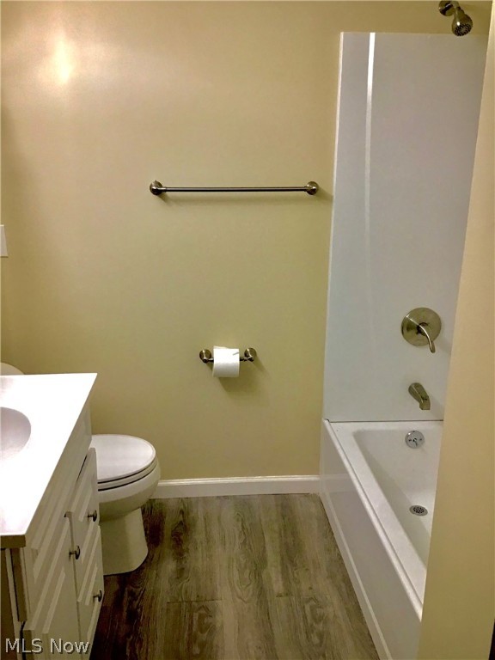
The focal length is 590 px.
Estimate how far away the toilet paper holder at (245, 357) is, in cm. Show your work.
Edge pixels: (199, 357), (256, 355)
True size ≈ 23.8 cm
Size in pixels = √((256 − 199)² + (357 − 355)²) = 57 px
Distance from the camera = focal length × true size / size in pixels = 590 × 23.8 / 57 = 246.4 cm
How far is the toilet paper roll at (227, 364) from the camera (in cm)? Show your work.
Edge pixels: (225, 347), (225, 377)
True size ≈ 12.6 cm
Size in pixels = 377 − 347 = 30 px
Distance from the camera = focal length × true size / size in pixels = 590 × 12.6 / 30 = 247.8 cm
